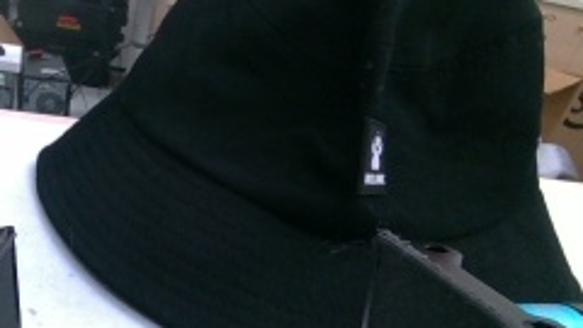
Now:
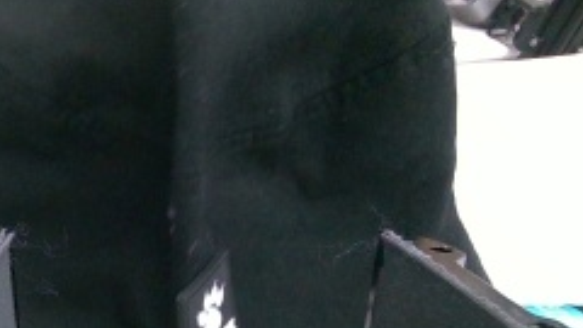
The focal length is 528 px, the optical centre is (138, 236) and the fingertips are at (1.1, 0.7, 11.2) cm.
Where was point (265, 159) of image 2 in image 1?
[407, 94]
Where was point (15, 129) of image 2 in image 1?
[242, 46]
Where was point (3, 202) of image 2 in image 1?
[216, 98]
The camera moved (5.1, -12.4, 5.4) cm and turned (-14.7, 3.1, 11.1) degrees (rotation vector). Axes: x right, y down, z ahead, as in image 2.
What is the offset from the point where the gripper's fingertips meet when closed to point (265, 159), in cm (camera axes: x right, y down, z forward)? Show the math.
Same point in image 1: (407, 94)
Lens distortion: small
With the camera's turn undone = (407, 94) rotated by (14.7, -3.1, -11.1) degrees = (354, -113)
Parallax in y = -113 - 159 = -272 px
Pixels from centre = -113 - 236 = -349 px
Depth = (focal length × move down - pixels from centre × move ahead) / parallax = (528 × (-12.4) - (-349) × 5.4) / (-272) = (-6547.2 - (-1884.6)) / (-272) = -4662.6 / (-272) = 17.1 cm
Right of the camera = (x - centre x) × depth / focal length = (265 - 138) × 17.1 / 528 = 4.1 cm
Down from the camera = (y - centre y) × depth / focal length = (159 - 236) × 17.1 / 528 = -2.5 cm
Offset = (right, down, depth) - fingertips = (4.1, -2.5, 17.1) - (1.1, 0.7, 11.2) = (3.0, -3.2, 5.9) cm
Between the fingers? no
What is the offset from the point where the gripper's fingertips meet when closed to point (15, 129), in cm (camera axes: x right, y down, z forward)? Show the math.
Same point in image 1: (242, 46)
Lens distortion: small
With the camera's turn undone = (242, 46) rotated by (14.7, -3.1, -11.1) degrees = (168, -141)
Parallax in y = -141 - 129 = -270 px
Pixels from centre = -141 - 236 = -377 px
Depth = (focal length × move down - pixels from centre × move ahead) / parallax = (528 × (-12.4) - (-377) × 5.4) / (-270) = (-6547.2 - (-2035.8)) / (-270) = -4511.4 / (-270) = 16.7 cm
Right of the camera = (x - centre x) × depth / focal length = (15 - 138) × 16.7 / 528 = -3.9 cm
Down from the camera = (y - centre y) × depth / focal length = (129 - 236) × 16.7 / 528 = -3.4 cm
Offset = (right, down, depth) - fingertips = (-3.9, -3.4, 16.7) - (1.1, 0.7, 11.2) = (-5.0, -4.1, 5.5) cm
Between the fingers? no
